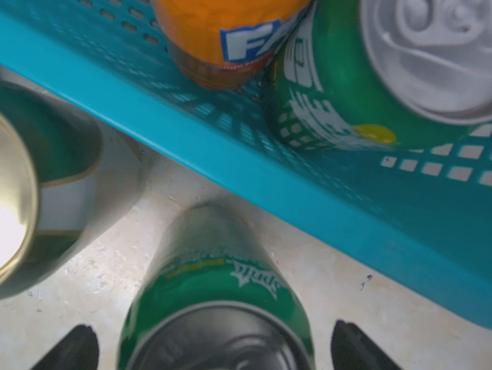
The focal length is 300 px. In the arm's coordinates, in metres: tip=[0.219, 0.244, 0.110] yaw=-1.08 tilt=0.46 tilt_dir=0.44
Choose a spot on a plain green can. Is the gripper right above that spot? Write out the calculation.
Plain green can: at (221, 337)
Going straight down, the gripper lands at: (217, 328)
Error right in the image ≈ 0.001 m
Error up in the image ≈ 0.004 m
Image right, in the arm's axes = (cos(yaw), sin(yaw)) = (cos(-1.08), sin(-1.08)) = (0.471, -0.882)
Image up, in the arm's axes = (-sin(yaw), cos(yaw)) = (0.882, 0.471)
Move = error right × image right + error up × image up = 0.001 × (0.471, -0.882) + 0.004 × (0.882, 0.471) = (0.004, 0.001) m
Goal = tip + move = (0.219, 0.244) + (0.004, 0.001) = (0.223, 0.245) m
Length of the move = √(0.004² + 0.001²) = 0.004 m
Lined up (within 0.02 m)? 0.004 < 0.02, so yes
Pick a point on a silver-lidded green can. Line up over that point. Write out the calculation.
Silver-lidded green can: at (372, 61)
Going straight down, the gripper lands at: (217, 328)
Error right in the image ≈ 0.038 m
Error up in the image ≈ 0.074 m
Image right, in the arm's axes = (cos(yaw), sin(yaw)) = (cos(-1.08), sin(-1.08)) = (0.471, -0.882)
Image up, in the arm's axes = (-sin(yaw), cos(yaw)) = (0.882, 0.471)
Move = error right × image right + error up × image up = 0.038 × (0.471, -0.882) + 0.074 × (0.882, 0.471) = (0.083, 0.001) m
Goal = tip + move = (0.219, 0.244) + (0.083, 0.001) = (0.302, 0.245) m
Length of the move = √(0.083² + 0.001²) = 0.083 m
Already lined up (within 0.02 m)? 0.083 ≥ 0.02, so no
